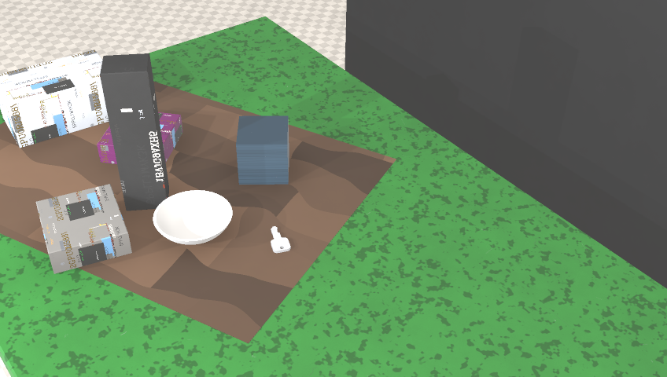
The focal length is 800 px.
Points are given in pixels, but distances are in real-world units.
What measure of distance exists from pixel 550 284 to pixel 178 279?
36.2 cm

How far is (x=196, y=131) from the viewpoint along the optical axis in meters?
0.978

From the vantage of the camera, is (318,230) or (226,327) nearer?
(226,327)

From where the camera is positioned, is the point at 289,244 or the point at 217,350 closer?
the point at 217,350

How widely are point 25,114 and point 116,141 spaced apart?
0.189 meters

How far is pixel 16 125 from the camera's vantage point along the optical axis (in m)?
0.927

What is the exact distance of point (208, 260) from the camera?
31.58 inches

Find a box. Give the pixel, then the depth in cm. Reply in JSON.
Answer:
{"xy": [83, 228], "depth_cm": 79.5}

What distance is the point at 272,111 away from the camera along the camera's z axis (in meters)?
1.014

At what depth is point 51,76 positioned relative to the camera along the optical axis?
0.959 meters

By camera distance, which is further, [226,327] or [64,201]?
[64,201]

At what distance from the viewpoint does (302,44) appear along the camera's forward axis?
1153 mm

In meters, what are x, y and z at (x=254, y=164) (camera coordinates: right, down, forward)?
(-0.087, -0.026, 0.881)

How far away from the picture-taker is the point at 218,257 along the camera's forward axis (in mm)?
806

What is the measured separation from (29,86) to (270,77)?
30.6 cm

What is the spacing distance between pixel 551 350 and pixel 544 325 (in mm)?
30

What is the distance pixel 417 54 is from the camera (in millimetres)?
1225

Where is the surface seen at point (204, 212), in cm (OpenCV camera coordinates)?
(-13.7, 2.5, 85.2)
